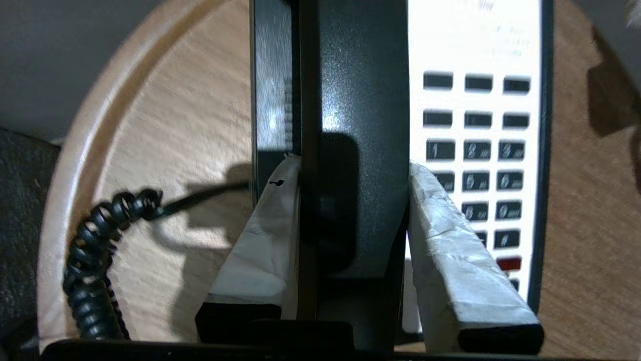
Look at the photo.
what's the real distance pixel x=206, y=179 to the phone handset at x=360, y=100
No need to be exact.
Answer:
About 5 in.
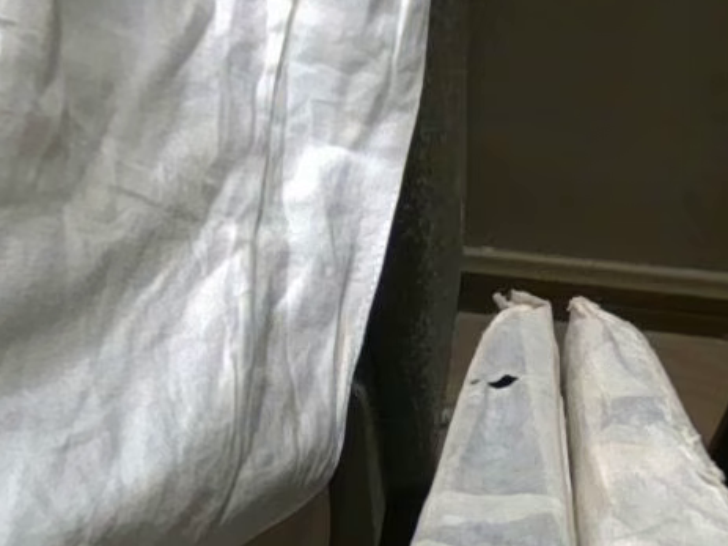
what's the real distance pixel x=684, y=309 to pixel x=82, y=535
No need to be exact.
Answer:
About 34 in.
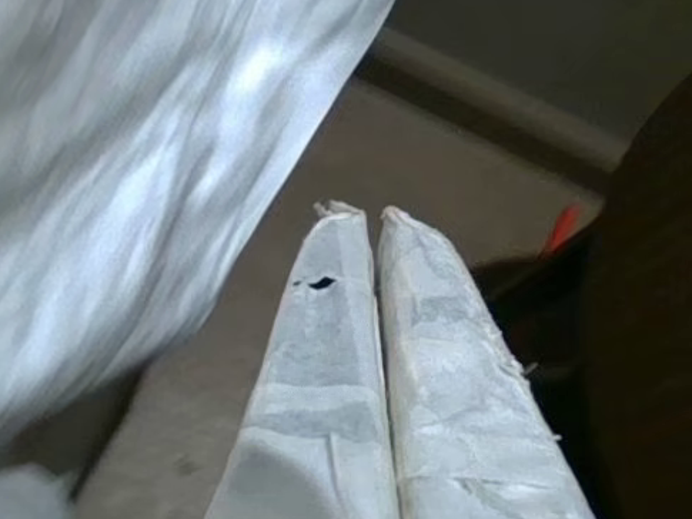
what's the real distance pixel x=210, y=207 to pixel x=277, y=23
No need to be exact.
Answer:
About 2 in.
